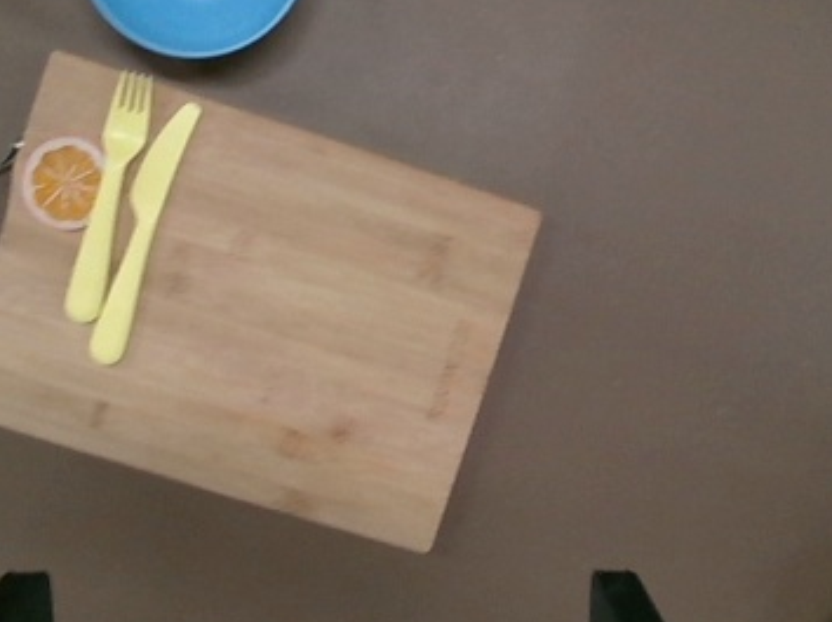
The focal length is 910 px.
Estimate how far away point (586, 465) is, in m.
0.620
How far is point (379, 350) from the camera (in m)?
0.593
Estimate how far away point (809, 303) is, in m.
0.628
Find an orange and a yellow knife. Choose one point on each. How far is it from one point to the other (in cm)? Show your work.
Orange: at (62, 172), depth ~ 57.1 cm
Yellow knife: at (163, 160), depth ~ 57.4 cm
Gap across the image ~ 6.3 cm
Depth gap = 57.4 - 57.1 = 0.3 cm
Distance = sqrt(gap across the image**2 + depth gap**2) = sqrt(6.3**2 + 0.3**2) = 6.3 cm
